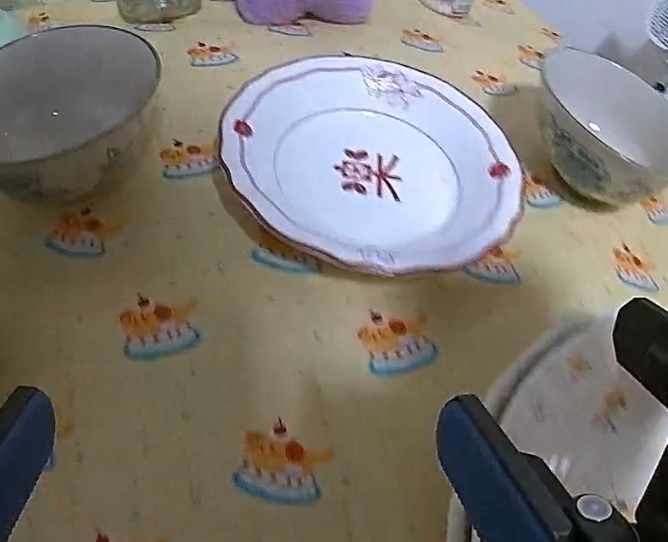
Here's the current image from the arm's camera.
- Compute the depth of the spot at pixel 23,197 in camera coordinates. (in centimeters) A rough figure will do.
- 23 centimeters
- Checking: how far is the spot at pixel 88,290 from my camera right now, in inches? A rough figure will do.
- 10 inches
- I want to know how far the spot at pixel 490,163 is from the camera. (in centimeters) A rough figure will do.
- 31 centimeters
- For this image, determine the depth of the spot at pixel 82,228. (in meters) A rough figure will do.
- 0.27 meters
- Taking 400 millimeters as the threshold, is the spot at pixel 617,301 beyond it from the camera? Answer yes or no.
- No
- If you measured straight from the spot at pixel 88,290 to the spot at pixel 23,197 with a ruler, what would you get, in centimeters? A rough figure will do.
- 6 centimeters
